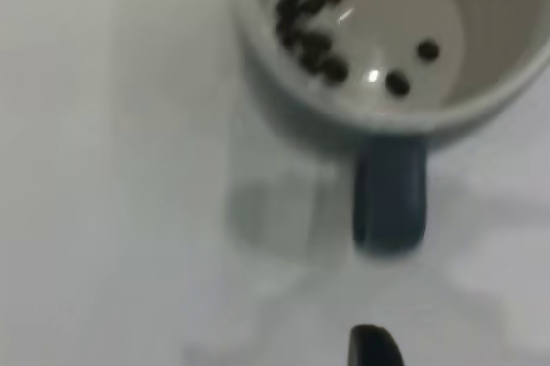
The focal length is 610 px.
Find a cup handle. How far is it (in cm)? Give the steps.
Position in the image: (390, 197)
Edges: (353, 193), (425, 195)
Apparent size = sqrt((425 - 353)**2 + (195 - 193)**2) = 72 px
Actual size ~ 2.7 cm
Depth = focal length * actual size / apparent size = 610 * 2.7 / 72 = 22.9 cm
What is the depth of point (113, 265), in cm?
26.5
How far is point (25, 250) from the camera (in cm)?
27.2
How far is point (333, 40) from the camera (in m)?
0.246
